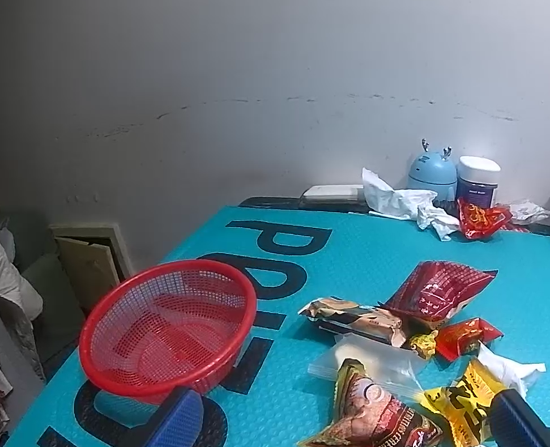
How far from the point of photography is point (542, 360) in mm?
241

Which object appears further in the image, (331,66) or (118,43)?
(118,43)

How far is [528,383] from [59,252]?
1.276 m

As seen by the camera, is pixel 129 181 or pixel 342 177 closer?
pixel 342 177

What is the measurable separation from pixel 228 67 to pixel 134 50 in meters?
0.256

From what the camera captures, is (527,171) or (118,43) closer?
(527,171)

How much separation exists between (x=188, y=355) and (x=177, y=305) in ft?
0.260

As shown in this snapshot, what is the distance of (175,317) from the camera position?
1.251ft

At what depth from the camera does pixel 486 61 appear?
1.504 ft

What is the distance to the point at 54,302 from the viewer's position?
948mm

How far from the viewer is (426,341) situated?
27.2 cm

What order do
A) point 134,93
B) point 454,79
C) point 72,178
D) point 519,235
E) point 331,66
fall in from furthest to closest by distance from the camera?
point 72,178 > point 134,93 > point 331,66 > point 454,79 > point 519,235

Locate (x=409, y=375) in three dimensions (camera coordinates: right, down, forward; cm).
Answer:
(9.9, 11.3, 22.8)

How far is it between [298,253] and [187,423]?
1.270ft

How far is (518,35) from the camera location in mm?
414

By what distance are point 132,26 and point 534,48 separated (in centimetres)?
79.2

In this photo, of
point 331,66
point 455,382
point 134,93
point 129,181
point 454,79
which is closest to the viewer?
point 455,382

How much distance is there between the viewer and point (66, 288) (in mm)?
1011

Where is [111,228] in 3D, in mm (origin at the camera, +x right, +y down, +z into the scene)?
(-472, -6, 928)

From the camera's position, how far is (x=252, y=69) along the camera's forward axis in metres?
0.617

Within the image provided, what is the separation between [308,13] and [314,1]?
24 mm

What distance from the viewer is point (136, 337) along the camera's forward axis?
0.354 meters

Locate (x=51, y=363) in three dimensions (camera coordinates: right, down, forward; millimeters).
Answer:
(-750, 391, 891)
